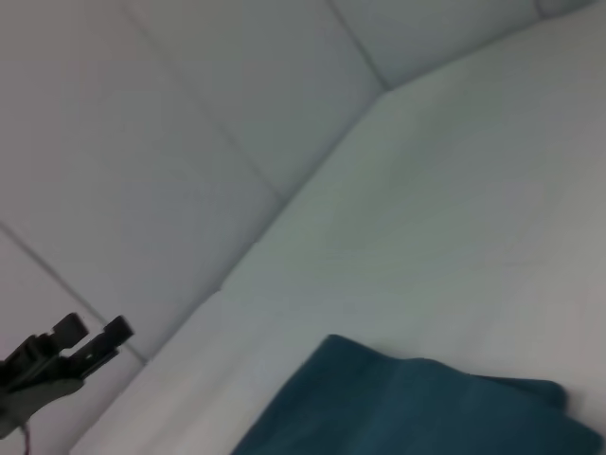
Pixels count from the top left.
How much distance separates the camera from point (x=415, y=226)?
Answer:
684 mm.
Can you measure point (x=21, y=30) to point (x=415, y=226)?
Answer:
637 mm.
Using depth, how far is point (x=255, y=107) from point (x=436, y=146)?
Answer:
391 mm.
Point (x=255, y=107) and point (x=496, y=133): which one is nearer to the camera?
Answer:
Point (x=496, y=133).
